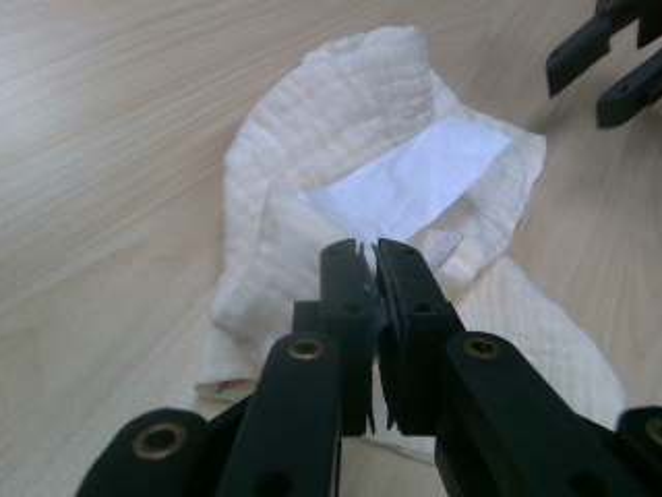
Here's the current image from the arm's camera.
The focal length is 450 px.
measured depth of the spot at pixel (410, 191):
155 millimetres
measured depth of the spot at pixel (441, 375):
73 millimetres
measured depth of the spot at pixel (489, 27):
352 millimetres
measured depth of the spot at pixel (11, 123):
191 millimetres
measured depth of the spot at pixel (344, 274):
92 millimetres
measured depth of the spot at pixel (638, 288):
216 millimetres
